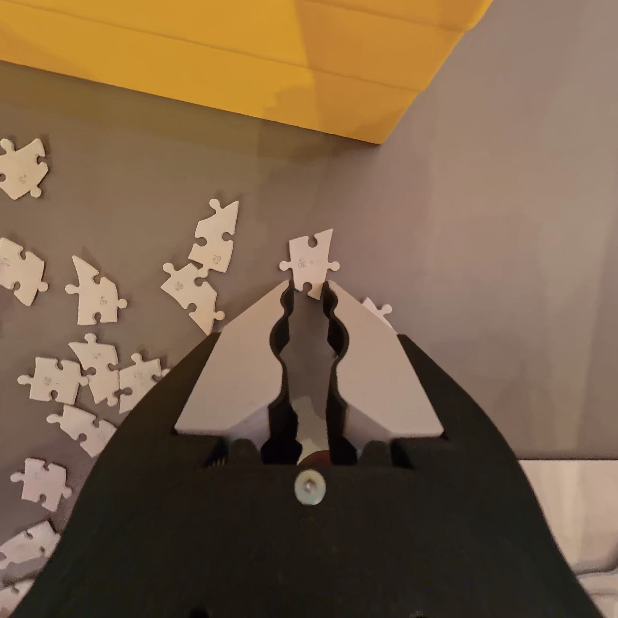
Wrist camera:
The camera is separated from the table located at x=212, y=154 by 14.9 cm.
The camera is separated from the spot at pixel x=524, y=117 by 14.3 cm.
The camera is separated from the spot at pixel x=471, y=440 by 6.2 cm.
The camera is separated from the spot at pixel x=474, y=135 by 14.5 cm.
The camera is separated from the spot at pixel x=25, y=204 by 15.3 cm.
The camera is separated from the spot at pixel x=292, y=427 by 16.4 cm.
